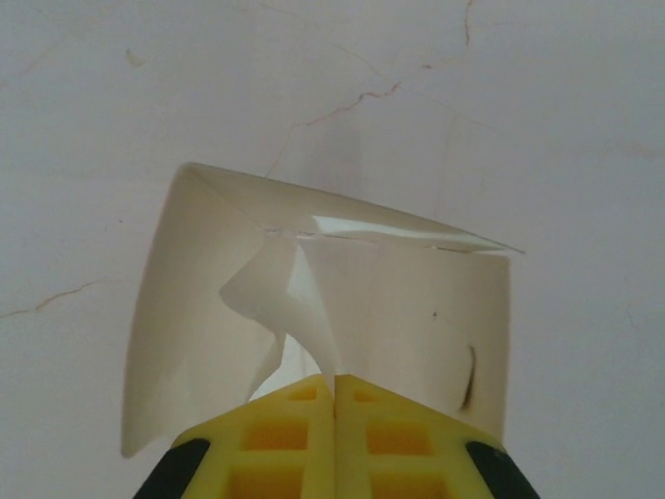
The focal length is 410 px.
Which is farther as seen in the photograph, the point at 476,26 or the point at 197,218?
the point at 476,26

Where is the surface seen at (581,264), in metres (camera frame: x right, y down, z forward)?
(0.135, 0.008, 0.218)

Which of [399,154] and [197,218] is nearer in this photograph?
[197,218]

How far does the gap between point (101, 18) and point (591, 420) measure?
308 mm

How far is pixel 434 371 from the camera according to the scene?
198mm

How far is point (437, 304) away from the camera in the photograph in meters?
0.198

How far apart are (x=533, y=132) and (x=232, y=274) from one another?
16.9cm

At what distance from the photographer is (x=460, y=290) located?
0.660ft

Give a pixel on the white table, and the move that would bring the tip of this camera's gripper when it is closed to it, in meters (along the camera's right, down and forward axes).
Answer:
(520, 93), offset (0.097, -0.115, 0.116)

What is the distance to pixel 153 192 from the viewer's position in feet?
0.572

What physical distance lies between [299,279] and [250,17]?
0.120m

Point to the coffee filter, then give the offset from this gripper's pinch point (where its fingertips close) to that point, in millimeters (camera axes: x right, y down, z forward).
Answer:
[312, 292], offset (-10, -14, 92)

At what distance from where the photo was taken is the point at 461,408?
0.202 metres

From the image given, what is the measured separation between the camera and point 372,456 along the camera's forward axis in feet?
0.195

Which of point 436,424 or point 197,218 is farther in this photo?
point 197,218

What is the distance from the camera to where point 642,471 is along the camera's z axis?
0.225 metres

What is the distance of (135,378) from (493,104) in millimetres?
213

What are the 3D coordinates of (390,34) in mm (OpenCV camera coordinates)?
(29, -104, 196)

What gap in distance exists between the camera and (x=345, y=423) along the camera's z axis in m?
0.068
